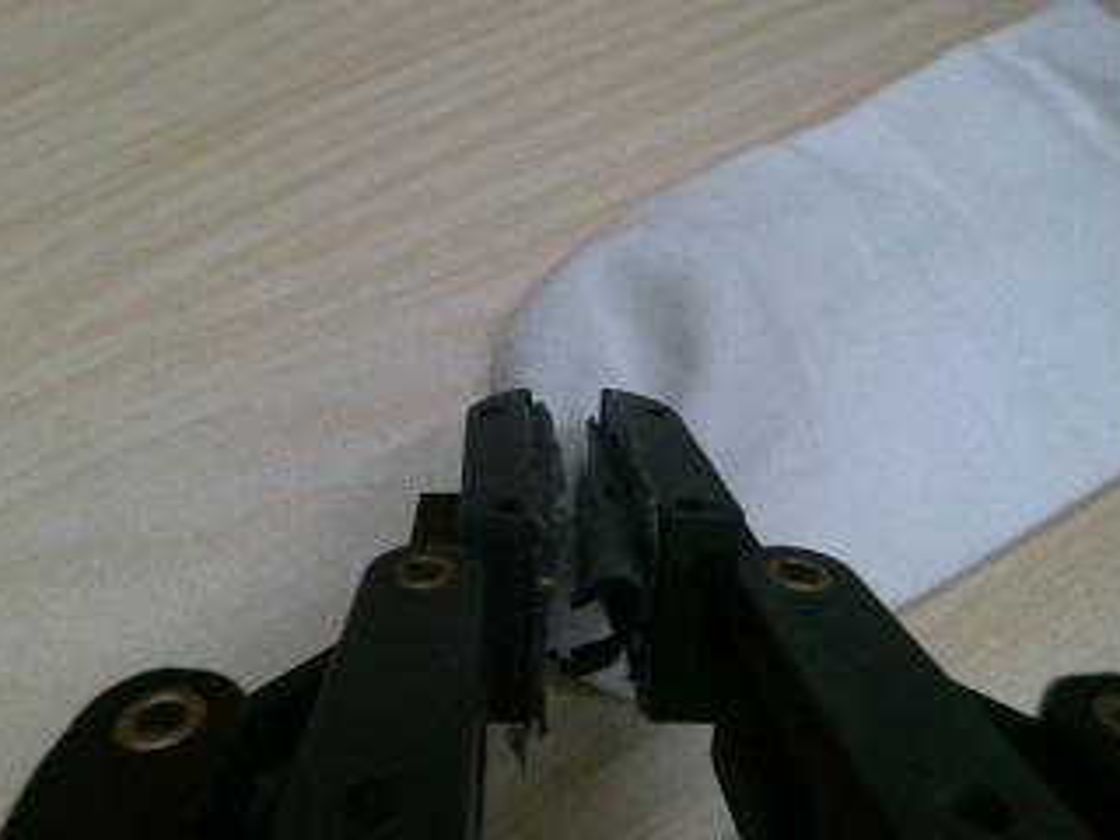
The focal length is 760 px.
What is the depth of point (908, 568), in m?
0.113
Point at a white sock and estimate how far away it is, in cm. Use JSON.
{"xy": [918, 302], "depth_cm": 13.1}
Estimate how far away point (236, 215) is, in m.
0.133
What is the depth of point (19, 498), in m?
0.110
